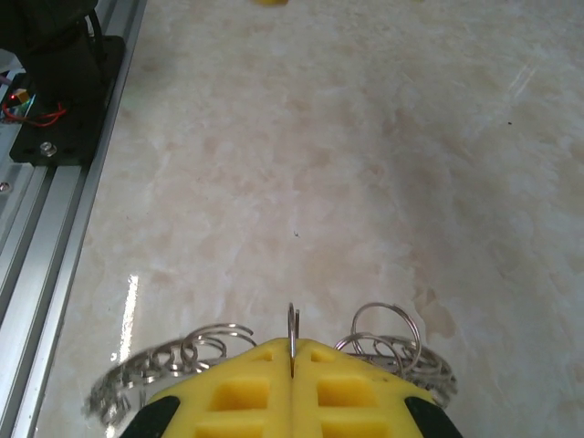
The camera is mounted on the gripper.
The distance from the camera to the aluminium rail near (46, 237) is 292 millimetres.
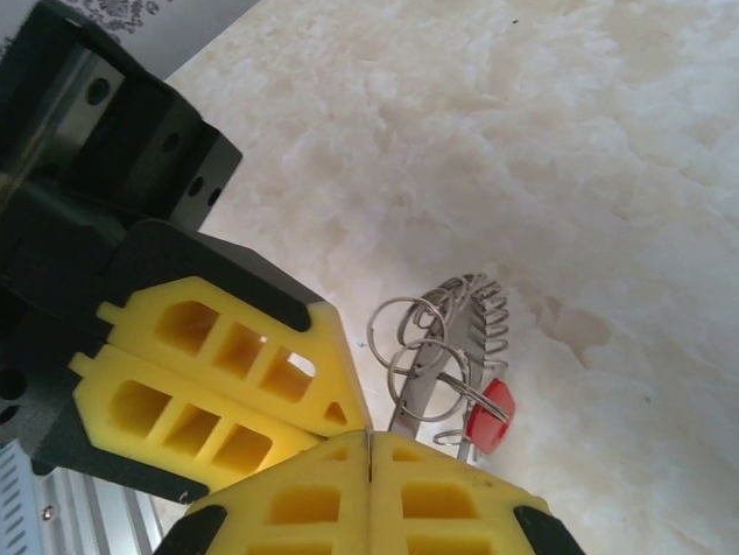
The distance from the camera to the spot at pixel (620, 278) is 259 millimetres.
